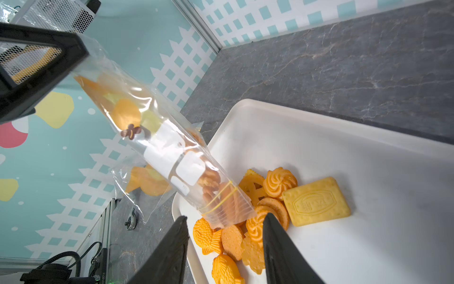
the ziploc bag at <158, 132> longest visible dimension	0.202 metres.
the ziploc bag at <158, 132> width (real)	0.050 metres.
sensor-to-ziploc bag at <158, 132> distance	0.141 metres.
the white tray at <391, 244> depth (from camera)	0.131 metres.
